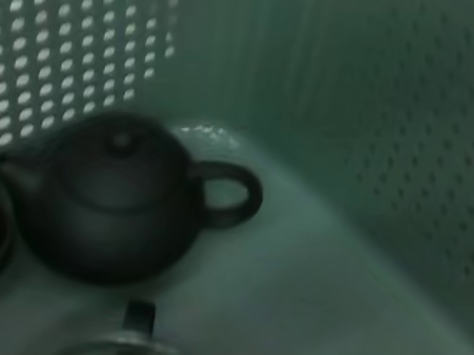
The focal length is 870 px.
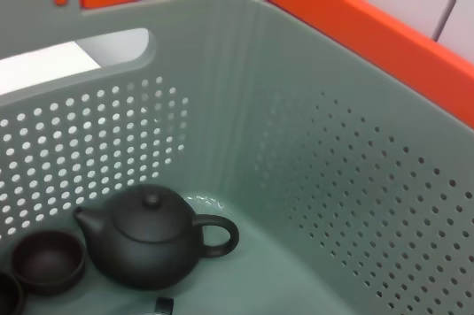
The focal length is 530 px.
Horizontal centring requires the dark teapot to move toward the right.
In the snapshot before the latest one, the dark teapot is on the left.
